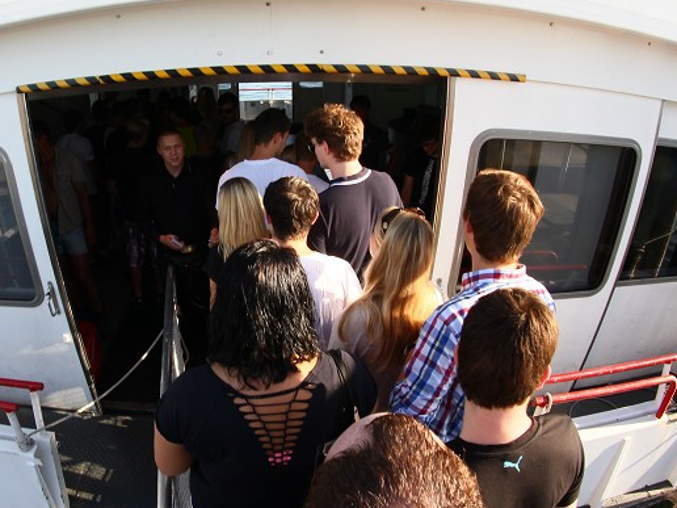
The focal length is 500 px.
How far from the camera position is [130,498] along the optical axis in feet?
9.69

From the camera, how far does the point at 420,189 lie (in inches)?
170

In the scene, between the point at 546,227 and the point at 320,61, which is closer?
the point at 320,61

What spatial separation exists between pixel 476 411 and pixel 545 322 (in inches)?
11.8

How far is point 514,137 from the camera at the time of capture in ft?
9.80

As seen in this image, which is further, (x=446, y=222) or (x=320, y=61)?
(x=446, y=222)

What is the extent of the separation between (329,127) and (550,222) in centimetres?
170

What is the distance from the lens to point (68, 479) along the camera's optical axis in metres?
3.01

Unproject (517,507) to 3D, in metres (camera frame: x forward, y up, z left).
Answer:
(1.48, -0.68, -0.47)

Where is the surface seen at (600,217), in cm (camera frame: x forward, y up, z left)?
(350, 24, -161)

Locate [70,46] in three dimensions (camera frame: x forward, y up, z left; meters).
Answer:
(2.33, 1.06, 1.37)

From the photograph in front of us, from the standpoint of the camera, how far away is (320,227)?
2.57 meters

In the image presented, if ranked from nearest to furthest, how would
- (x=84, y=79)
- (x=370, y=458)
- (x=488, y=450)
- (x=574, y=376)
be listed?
(x=370, y=458)
(x=488, y=450)
(x=84, y=79)
(x=574, y=376)

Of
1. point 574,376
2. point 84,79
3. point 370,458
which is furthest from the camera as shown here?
point 574,376

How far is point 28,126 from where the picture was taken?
247 cm

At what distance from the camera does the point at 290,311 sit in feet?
4.76

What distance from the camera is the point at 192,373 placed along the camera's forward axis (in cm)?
145

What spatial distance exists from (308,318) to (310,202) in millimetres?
694

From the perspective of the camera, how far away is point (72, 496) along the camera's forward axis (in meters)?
2.93

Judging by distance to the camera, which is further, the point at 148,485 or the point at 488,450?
the point at 148,485

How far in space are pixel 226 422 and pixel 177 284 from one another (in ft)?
8.63

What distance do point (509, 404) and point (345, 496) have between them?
67 centimetres

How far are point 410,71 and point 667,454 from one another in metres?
2.87
